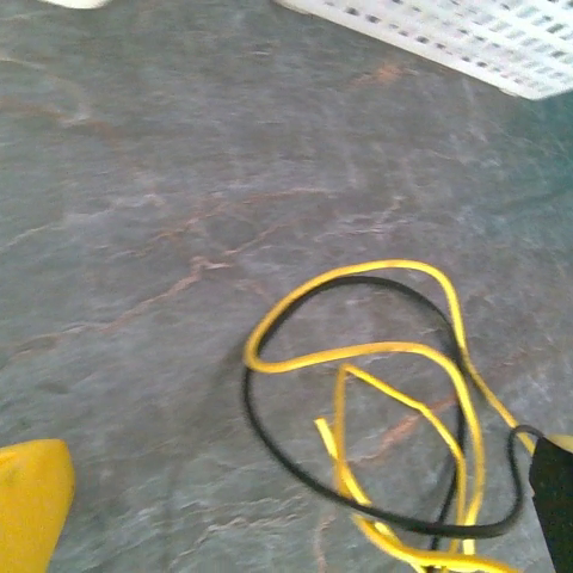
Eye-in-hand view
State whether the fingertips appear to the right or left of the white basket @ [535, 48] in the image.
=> Left.
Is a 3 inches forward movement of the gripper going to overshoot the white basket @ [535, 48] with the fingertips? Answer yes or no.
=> No.
